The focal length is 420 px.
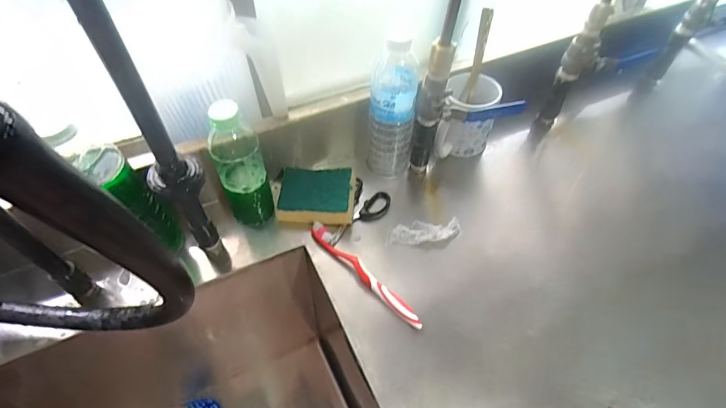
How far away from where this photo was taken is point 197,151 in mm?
500

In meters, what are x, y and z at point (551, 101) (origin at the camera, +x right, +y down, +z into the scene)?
(0.294, -0.161, 0.651)

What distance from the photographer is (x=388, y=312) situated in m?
0.490

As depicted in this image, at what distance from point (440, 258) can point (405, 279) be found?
58 millimetres

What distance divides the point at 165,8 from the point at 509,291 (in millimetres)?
527

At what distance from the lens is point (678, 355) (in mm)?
471

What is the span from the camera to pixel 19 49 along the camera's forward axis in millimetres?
476

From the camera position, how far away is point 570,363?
45.9cm

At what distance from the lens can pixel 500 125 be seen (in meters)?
0.696

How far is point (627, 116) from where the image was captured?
77.9 centimetres

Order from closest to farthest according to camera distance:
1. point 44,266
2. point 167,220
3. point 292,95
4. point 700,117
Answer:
point 44,266 < point 167,220 < point 292,95 < point 700,117

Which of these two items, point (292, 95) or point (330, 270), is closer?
point (330, 270)

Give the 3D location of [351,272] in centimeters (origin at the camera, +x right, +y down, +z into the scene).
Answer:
(-1.4, 8.6, 52.5)

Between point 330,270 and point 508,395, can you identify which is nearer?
point 508,395

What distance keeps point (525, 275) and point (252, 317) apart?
503 mm

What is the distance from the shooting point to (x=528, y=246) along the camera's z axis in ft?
1.811

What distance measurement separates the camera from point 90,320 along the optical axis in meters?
0.420

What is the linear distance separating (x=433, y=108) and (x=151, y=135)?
0.305 meters

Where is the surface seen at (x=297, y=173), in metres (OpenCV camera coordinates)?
(-0.090, -0.042, 0.572)

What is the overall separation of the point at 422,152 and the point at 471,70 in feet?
0.465

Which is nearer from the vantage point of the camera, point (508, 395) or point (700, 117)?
point (508, 395)

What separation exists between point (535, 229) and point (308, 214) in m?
0.313

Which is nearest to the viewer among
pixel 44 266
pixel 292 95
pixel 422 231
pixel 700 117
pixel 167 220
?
pixel 44 266
